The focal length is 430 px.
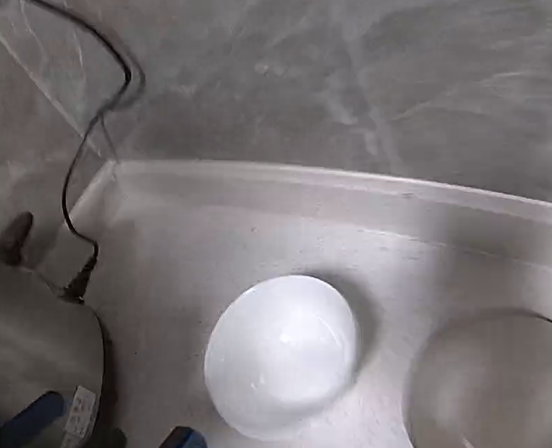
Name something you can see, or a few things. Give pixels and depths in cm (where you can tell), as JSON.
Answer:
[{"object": "black cable", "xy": [65, 193]}, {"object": "greyish bowl", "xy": [502, 408], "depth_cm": 19.5}, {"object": "white bowl", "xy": [282, 355], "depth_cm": 33.9}, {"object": "steel pot", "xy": [10, 355]}]

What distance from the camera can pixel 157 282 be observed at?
470mm

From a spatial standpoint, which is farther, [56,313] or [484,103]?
[56,313]

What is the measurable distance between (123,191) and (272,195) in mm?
305

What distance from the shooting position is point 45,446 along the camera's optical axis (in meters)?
0.300

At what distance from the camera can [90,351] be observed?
38.1 centimetres

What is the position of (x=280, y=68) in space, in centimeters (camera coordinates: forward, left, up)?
(27.0, 0.1, 10.3)

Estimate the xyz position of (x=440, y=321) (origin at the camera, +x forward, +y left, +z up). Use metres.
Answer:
(0.294, -0.122, -0.072)

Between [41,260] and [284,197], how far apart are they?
0.367 metres

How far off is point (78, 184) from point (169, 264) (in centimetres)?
20.7

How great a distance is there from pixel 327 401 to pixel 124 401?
22.6 centimetres

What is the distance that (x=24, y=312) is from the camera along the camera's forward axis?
1.078 feet

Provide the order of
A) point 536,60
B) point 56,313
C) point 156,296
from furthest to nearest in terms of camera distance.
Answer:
1. point 156,296
2. point 56,313
3. point 536,60

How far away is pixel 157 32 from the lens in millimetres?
297

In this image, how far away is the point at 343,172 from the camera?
0.329 metres

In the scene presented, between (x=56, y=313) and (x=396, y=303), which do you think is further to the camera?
(x=56, y=313)

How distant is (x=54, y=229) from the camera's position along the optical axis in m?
0.536

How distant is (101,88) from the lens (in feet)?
1.356
